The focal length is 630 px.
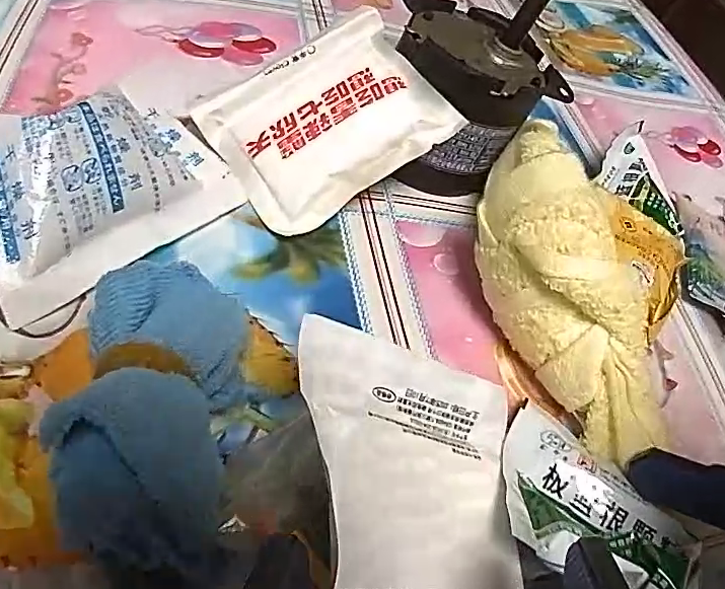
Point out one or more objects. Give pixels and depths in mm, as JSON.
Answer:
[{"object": "desiccant pack", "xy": [90, 187], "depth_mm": 164}, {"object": "blue cloth", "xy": [141, 450], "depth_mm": 109}, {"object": "red-lettered white pouch", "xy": [334, 136], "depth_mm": 206}, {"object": "plain white pouch", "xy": [410, 491], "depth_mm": 138}]

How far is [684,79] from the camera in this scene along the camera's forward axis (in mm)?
422

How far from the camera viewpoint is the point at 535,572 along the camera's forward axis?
144mm

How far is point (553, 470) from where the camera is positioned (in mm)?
160

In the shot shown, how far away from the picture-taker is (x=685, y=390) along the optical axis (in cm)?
22.8

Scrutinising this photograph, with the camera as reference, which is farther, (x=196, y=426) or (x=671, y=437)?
(x=671, y=437)

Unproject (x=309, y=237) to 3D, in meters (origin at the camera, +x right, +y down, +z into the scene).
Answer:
(-0.018, -0.019, 0.208)

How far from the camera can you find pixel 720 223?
0.979ft

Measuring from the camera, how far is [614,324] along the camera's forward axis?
18.1 cm

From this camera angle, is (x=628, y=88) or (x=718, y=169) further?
(x=628, y=88)

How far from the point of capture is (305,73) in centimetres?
21.3

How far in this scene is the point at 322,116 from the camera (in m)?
0.208

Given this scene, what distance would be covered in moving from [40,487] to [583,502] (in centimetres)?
14.3

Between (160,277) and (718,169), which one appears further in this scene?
(718,169)

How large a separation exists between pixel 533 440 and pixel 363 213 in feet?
0.340

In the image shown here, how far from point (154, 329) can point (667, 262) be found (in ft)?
0.634

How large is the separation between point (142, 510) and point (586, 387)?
132 millimetres

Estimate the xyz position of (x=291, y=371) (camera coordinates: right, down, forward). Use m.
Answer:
(-0.020, 0.021, 0.173)
